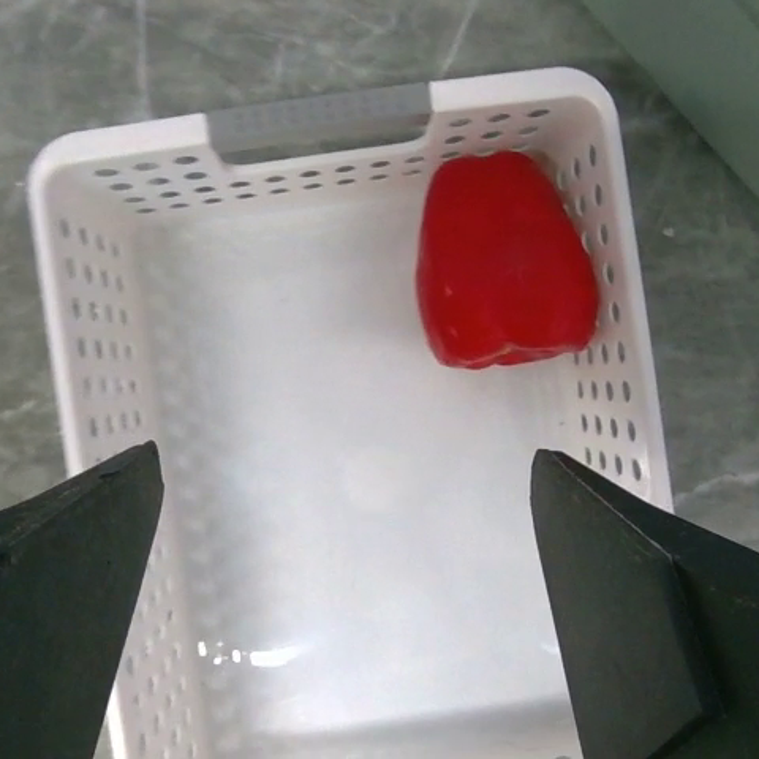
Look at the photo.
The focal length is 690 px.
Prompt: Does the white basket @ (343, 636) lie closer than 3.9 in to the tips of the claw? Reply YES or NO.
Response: NO

